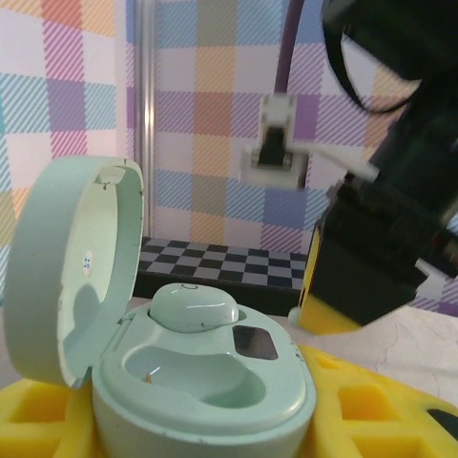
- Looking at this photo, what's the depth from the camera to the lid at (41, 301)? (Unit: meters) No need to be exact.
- Roughly 0.05 meters
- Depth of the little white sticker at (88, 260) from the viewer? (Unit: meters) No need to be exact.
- Roughly 0.08 meters
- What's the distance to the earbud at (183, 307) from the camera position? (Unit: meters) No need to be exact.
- Roughly 0.08 meters
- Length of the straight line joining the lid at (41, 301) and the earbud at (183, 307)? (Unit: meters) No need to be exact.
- Roughly 0.03 meters
